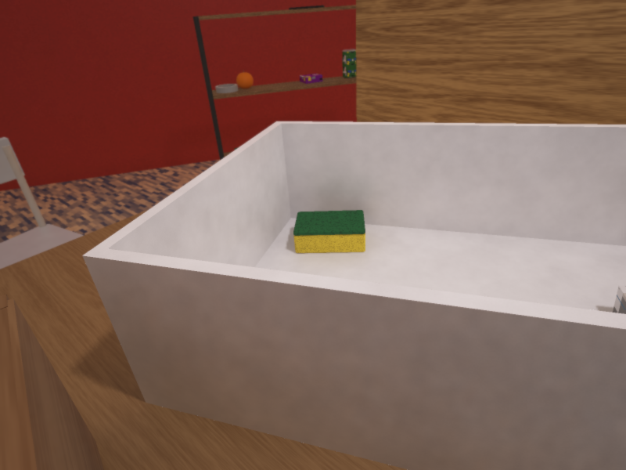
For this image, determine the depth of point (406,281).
50.7 cm.

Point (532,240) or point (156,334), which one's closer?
Point (156,334).

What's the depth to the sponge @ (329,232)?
55.9 cm.

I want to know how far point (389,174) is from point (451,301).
40.0 cm.

